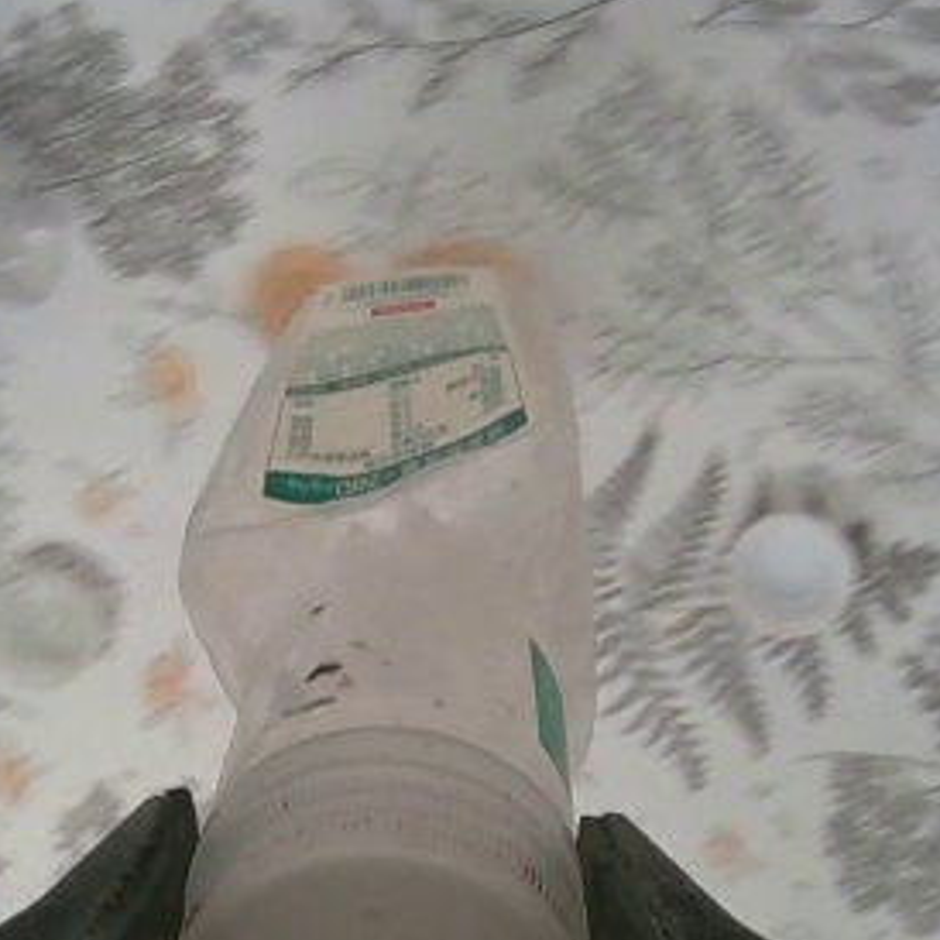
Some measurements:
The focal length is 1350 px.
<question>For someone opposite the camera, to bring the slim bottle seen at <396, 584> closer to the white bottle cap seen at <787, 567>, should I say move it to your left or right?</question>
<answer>Left.</answer>
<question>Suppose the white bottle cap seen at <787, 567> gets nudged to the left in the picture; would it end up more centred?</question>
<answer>Yes.</answer>
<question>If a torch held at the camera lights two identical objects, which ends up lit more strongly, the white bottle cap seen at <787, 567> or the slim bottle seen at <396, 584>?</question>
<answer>The slim bottle.</answer>
